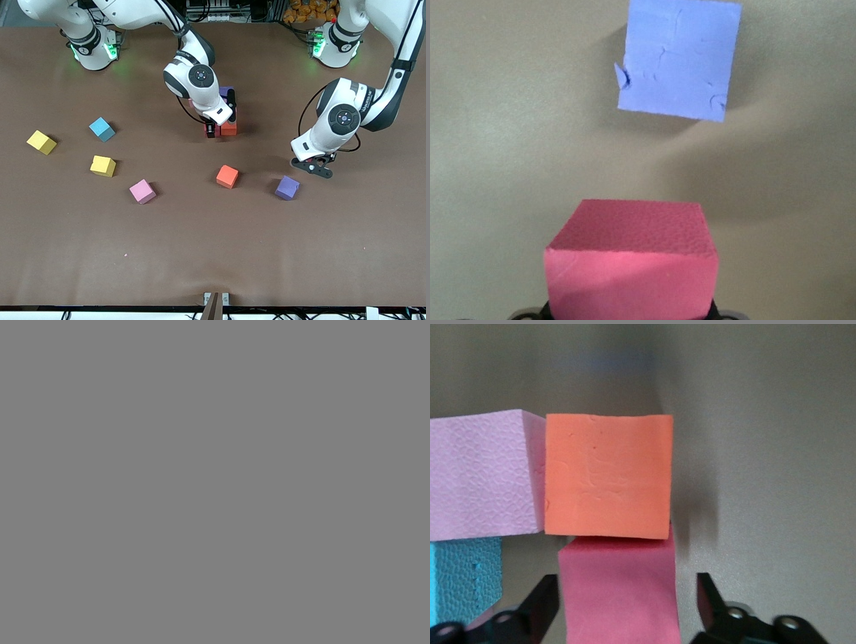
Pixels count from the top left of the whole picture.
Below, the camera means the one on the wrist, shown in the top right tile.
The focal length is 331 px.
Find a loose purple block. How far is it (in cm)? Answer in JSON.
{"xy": [679, 54], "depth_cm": 17.7}
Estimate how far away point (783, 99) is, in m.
0.239
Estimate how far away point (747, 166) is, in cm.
25.2
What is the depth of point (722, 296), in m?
0.284
